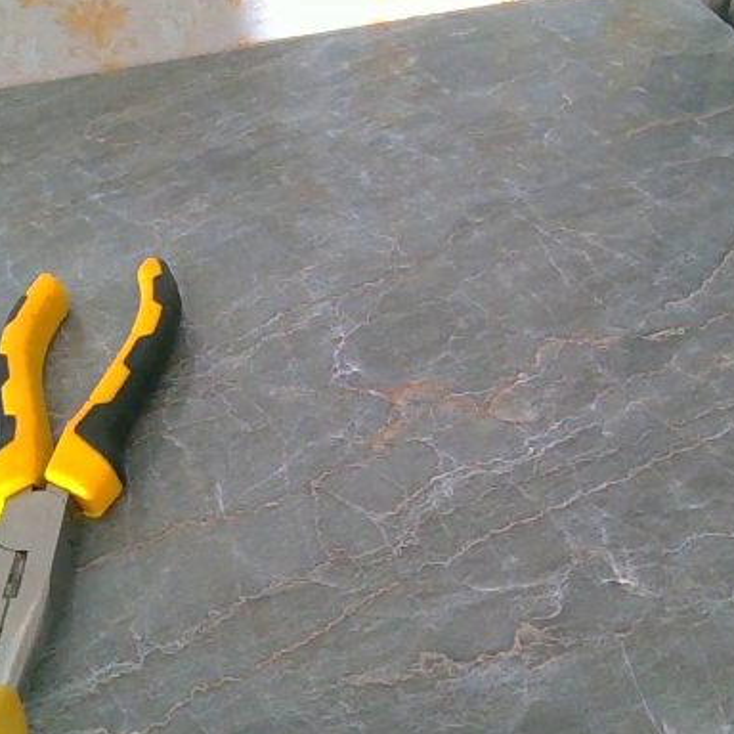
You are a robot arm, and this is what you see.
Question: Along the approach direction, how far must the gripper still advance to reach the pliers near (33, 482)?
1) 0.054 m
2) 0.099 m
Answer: 2)

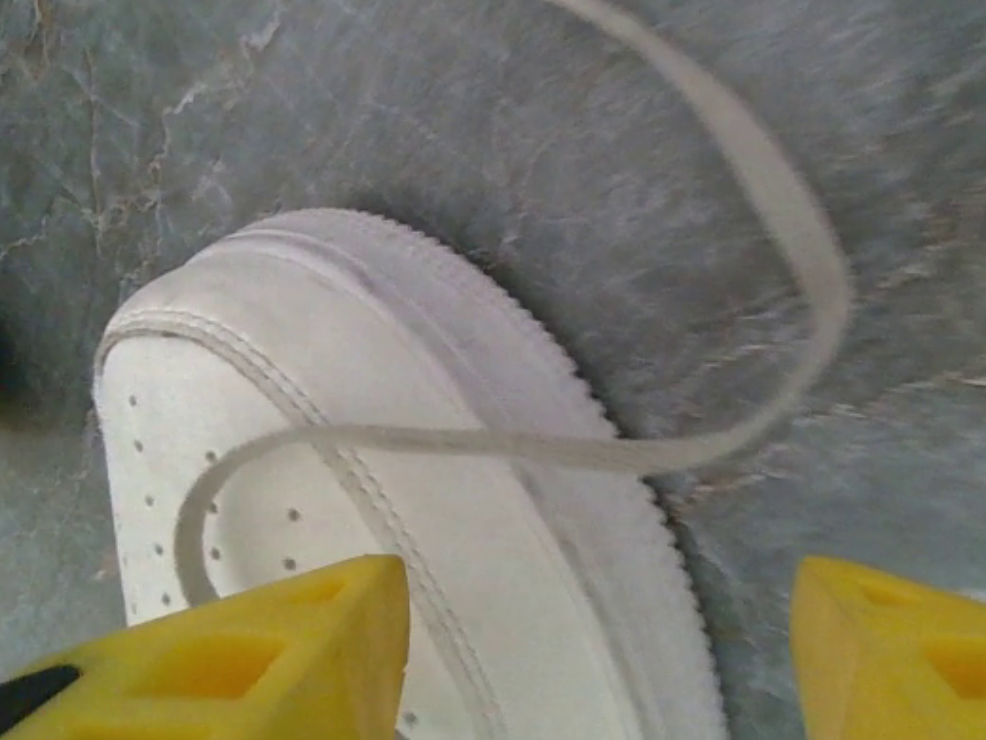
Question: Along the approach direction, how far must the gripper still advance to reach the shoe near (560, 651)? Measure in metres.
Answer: 0.017 m

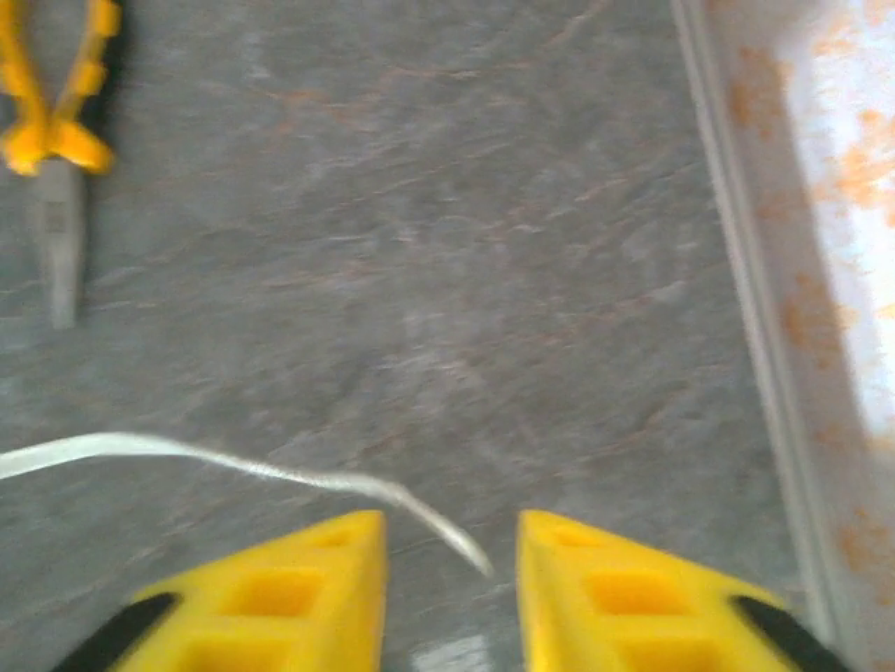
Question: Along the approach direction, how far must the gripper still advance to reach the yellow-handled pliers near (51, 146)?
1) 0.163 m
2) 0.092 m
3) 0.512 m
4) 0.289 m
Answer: 1)

